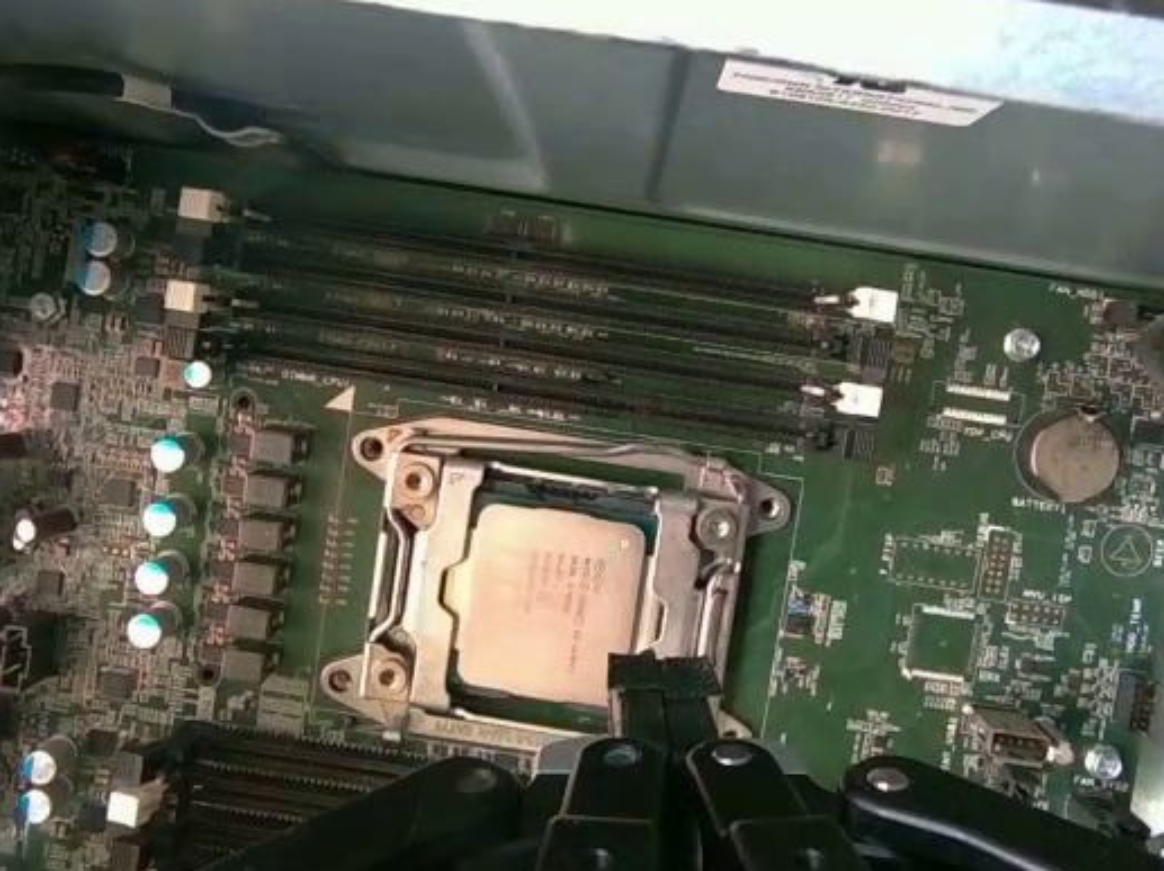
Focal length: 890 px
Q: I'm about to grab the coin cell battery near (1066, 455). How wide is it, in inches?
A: 0.9 inches
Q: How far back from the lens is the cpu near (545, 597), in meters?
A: 0.205 meters
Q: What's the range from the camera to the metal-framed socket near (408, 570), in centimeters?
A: 20.9 centimeters
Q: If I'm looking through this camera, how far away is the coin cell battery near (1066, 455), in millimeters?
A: 205 millimeters
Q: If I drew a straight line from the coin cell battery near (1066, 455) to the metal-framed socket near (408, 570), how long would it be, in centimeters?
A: 15.5 centimeters
